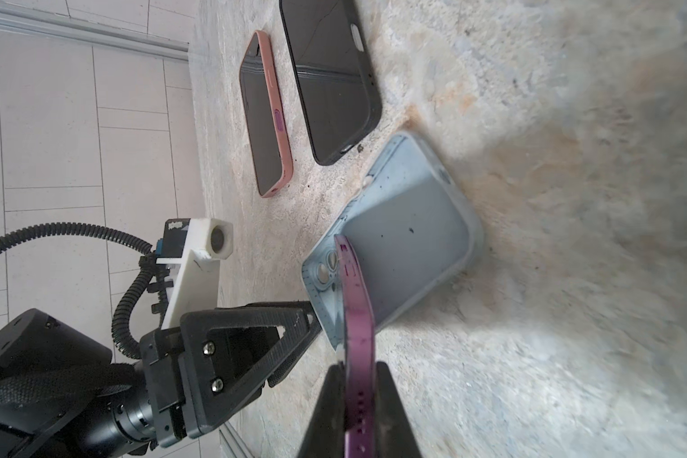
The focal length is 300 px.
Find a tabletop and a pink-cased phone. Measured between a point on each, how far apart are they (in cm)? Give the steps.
Tabletop: pixel (590, 153), depth ≈ 10.2 cm
Pink-cased phone: pixel (267, 114), depth ≈ 29.7 cm
Gap across the image ≈ 17.8 cm
Depth gap = 29.7 - 10.2 = 19.5 cm
Distance = √(gap across the image² + depth gap²) = √(17.8² + 19.5²) = 26.4 cm
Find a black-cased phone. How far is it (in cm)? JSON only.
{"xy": [327, 49], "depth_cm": 20.9}
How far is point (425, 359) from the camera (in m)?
0.168
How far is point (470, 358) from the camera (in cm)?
14.5
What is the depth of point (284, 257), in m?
0.311
